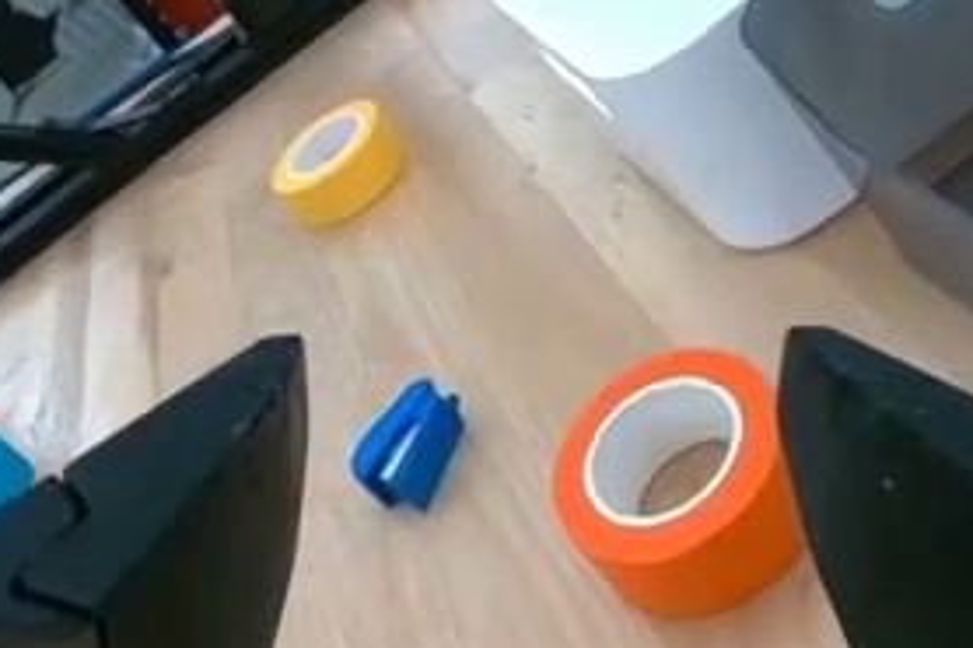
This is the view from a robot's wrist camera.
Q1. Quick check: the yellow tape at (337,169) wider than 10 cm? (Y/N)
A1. N

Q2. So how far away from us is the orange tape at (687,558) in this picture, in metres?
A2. 0.254 m

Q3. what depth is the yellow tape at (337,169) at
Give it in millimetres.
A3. 510 mm

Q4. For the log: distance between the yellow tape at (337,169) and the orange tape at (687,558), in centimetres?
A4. 28.9 cm

